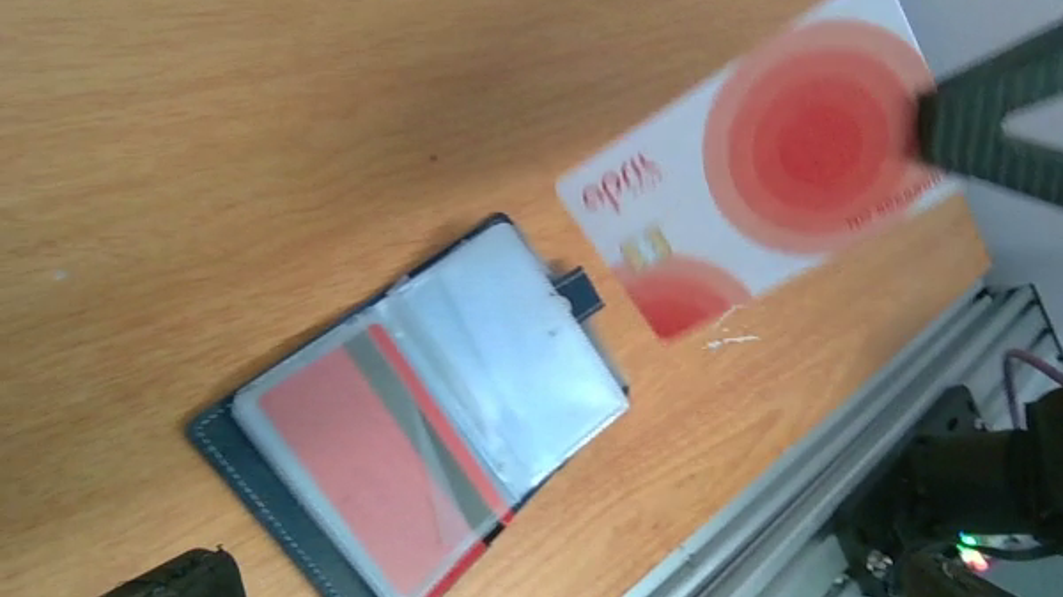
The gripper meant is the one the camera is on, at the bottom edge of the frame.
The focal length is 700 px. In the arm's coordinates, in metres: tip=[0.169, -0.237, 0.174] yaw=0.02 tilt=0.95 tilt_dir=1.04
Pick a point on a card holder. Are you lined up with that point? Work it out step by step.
Card holder: pixel (376, 450)
Where the gripper would land if lowered straight down: (265, 576)
Gap right in the image ≈ 0.030 m
Gap up in the image ≈ 0.043 m
Image right, in the arm's axes = (cos(yaw), sin(yaw)) = (cos(0.02), sin(0.02)) = (1.000, 0.020)
Image up, in the arm's axes = (-sin(yaw), cos(yaw)) = (-0.020, 1.000)
Move = gap right · image right + gap up · image up = 0.030 · (1.000, 0.020) + 0.043 · (-0.020, 1.000) = (0.029, 0.044) m
Target = tip + move = (0.169, -0.237) + (0.029, 0.044) = (0.198, -0.193) m
Length of the move = √(0.029² + 0.044²) = 0.053 m
Lined up (within 0.02 m)? 0.053 ≥ 0.02, so no
